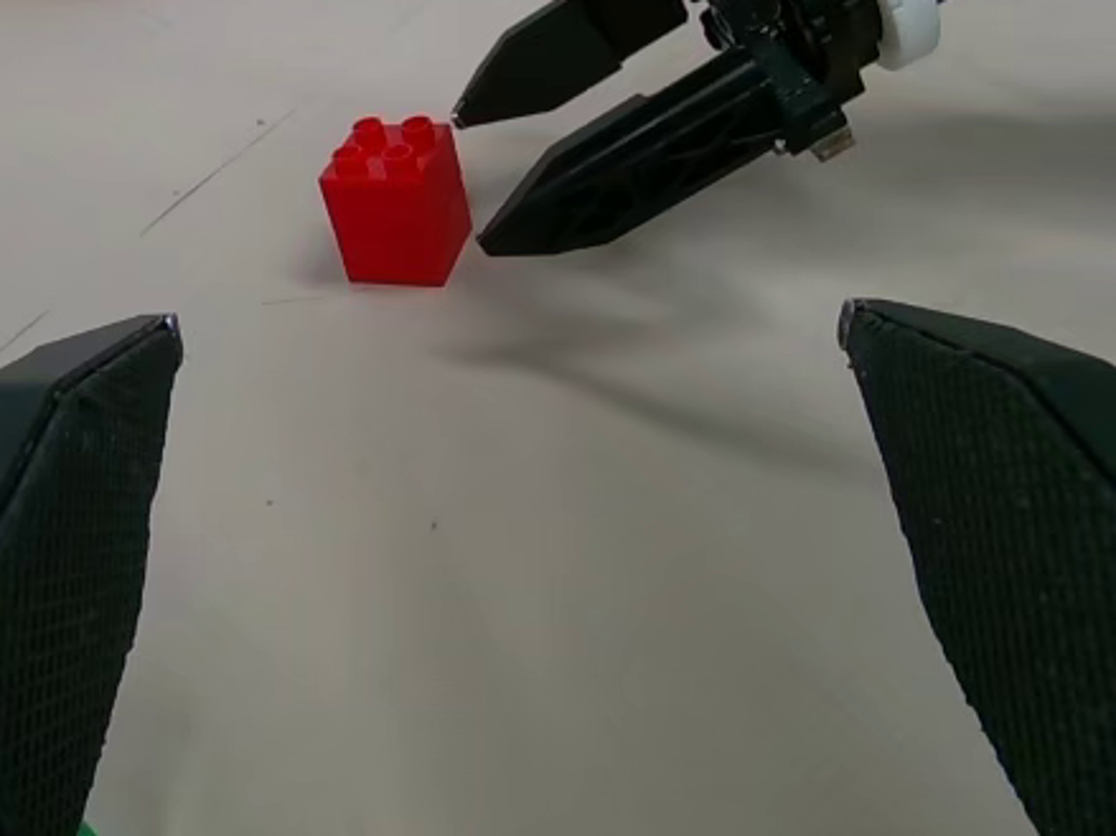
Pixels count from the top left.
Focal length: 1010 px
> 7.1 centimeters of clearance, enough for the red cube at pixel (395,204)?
yes
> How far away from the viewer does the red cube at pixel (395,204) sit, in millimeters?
The red cube at pixel (395,204) sits about 273 millimeters away.
